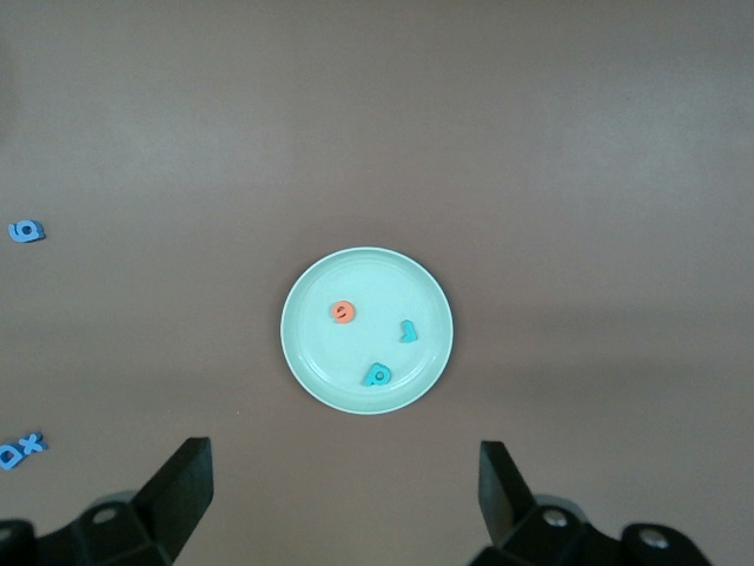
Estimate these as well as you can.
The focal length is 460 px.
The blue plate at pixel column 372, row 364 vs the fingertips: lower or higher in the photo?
The blue plate at pixel column 372, row 364 is higher in the photo.

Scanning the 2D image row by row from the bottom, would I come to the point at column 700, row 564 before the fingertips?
Yes.

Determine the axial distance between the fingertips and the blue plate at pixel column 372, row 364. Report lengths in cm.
Around 38.0 cm forward.

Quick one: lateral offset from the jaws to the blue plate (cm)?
Close to 0.6 cm to the right.

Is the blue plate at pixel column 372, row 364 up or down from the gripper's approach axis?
The gripper should go down.

